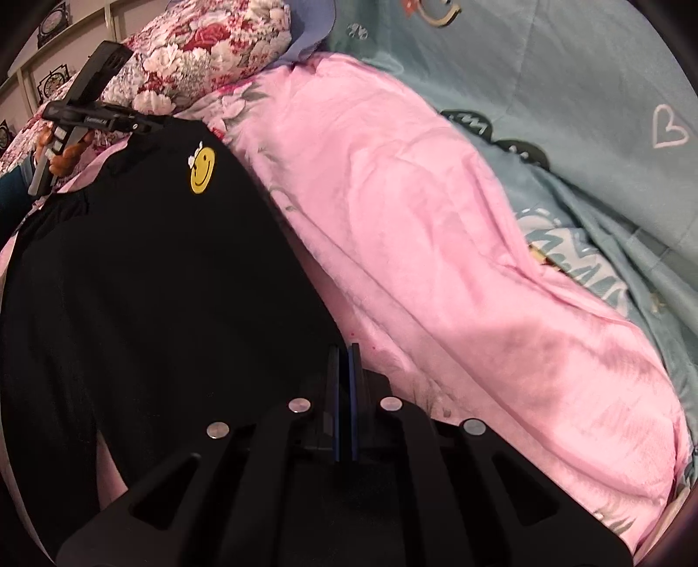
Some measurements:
Query: The surface at (506, 432) closer than 0.06 meters to the lens? True or false?
Result: false
Query: Distance, the surface at (309, 339) to the surface at (535, 192), in meters? Tell me briefly.
Result: Looks like 0.246 meters.
Query: Is there a pink blanket in view? True or false?
Result: true
